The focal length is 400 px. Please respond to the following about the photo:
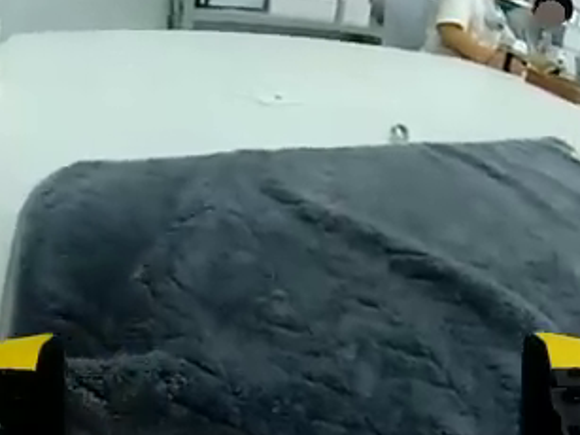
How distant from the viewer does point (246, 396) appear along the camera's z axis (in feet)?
0.474

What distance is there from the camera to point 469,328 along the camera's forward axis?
193 millimetres

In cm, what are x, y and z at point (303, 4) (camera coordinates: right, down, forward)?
(8.6, -134.4, 229.5)

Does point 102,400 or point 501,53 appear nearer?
point 102,400

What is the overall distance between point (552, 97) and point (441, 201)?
1.114 meters

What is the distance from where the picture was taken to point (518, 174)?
390 millimetres

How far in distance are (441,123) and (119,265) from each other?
469 millimetres

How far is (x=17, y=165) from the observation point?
266 millimetres

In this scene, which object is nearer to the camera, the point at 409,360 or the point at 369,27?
the point at 409,360

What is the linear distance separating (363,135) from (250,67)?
30.6 cm

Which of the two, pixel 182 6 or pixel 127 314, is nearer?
pixel 127 314

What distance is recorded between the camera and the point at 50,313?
0.155 metres

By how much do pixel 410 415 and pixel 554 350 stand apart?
0.077 metres

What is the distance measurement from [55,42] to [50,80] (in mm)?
319

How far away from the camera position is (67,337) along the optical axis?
14.8 cm

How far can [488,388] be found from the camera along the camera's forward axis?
0.521ft

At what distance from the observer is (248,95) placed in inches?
19.33

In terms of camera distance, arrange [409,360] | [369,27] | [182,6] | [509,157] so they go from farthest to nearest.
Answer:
[369,27]
[182,6]
[509,157]
[409,360]

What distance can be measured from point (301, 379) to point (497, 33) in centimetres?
187.3

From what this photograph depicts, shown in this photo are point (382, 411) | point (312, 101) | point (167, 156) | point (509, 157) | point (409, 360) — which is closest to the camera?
point (382, 411)

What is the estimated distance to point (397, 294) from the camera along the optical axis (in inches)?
8.31

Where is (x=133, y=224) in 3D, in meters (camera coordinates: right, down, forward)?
(-0.092, 0.006, 0.225)

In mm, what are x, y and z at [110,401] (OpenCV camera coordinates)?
(-65, 70, 127)
